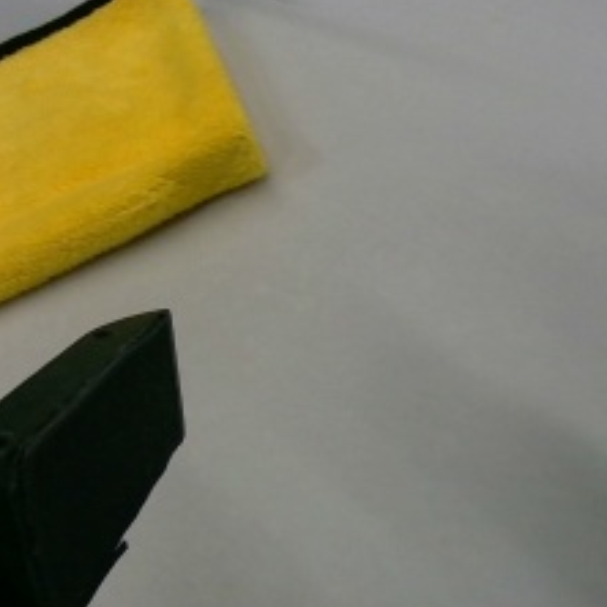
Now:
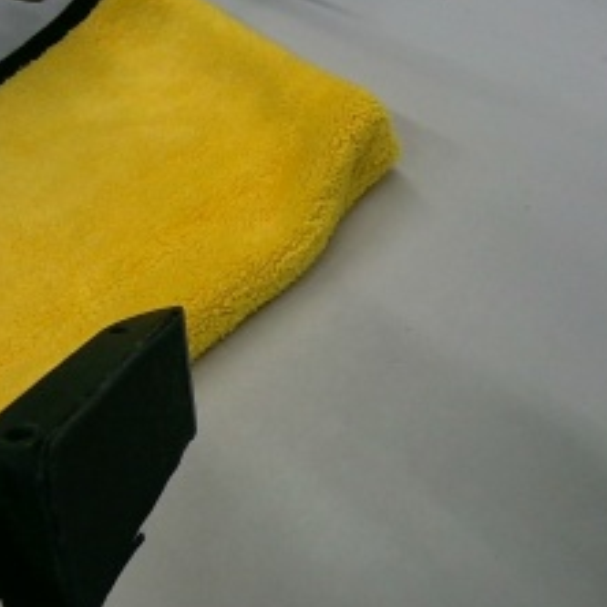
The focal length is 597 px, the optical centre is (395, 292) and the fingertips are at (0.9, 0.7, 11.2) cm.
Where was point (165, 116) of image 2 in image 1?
[118, 90]
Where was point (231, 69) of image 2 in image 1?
[175, 65]
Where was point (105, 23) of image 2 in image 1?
[122, 7]
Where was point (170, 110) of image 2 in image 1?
[124, 87]
